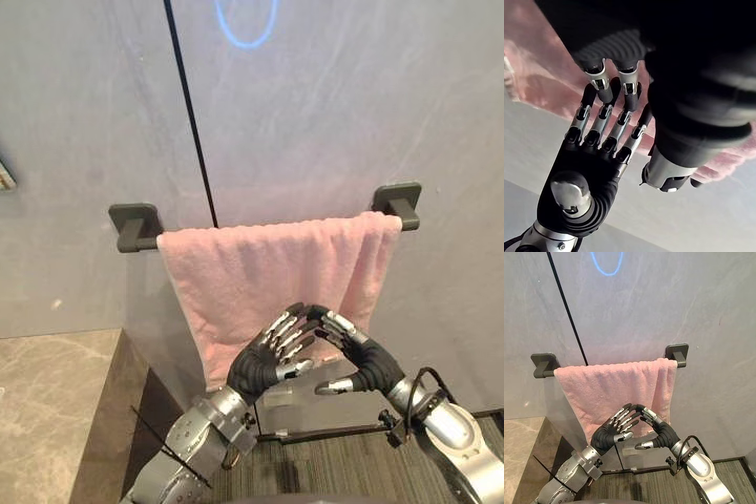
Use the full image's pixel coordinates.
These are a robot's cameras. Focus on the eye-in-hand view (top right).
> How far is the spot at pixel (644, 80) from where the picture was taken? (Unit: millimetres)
181
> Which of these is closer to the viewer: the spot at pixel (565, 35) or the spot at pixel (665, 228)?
spot at pixel (565, 35)
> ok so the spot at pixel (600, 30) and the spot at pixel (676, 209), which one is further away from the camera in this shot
spot at pixel (676, 209)
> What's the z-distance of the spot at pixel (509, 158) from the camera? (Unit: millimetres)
611
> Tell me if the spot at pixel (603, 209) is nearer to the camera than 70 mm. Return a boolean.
False
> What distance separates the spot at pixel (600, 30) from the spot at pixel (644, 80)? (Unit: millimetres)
116
